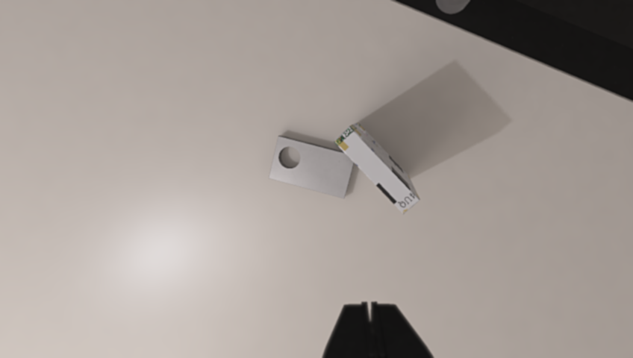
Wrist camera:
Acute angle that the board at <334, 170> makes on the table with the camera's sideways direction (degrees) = 14
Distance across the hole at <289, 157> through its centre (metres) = 0.025
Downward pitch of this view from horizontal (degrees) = 78
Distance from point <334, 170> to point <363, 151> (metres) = 0.129
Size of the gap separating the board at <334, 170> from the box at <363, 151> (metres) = 0.008
